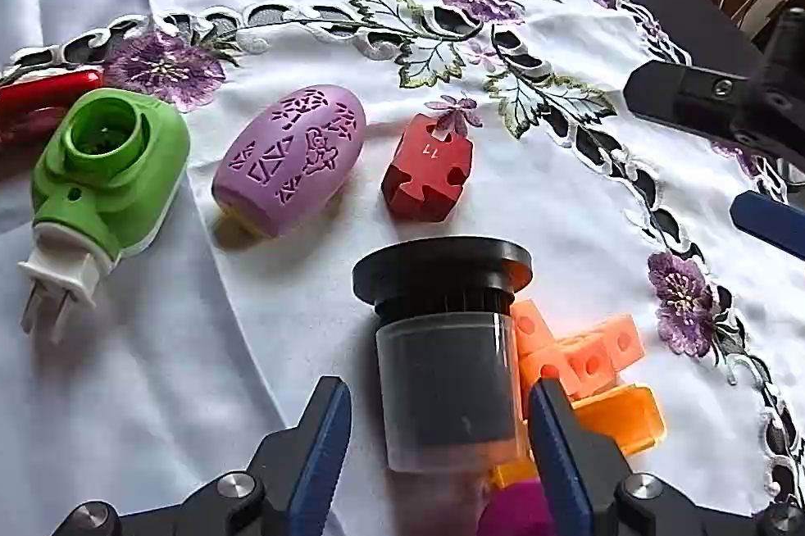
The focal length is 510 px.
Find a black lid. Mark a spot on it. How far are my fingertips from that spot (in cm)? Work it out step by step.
Where the fingertips would meet: at (437, 386), depth ≈ 13.1 cm
Black lid: at (429, 265), depth ≈ 14.1 cm
Forward = object depth − fingertip depth = 14.1 − 13.1 = 1.0 cm
Right of the fingertips ≈ -0.2 cm
Down from the fingertips ≈ -3.2 cm
Total distance = √(forward² + right² + down²) = √(1.0² + (-0.2)² + (-3.2)²) = 3.4 cm
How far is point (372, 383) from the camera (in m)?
0.17
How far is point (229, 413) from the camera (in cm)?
14.4
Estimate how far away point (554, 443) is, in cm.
9.0
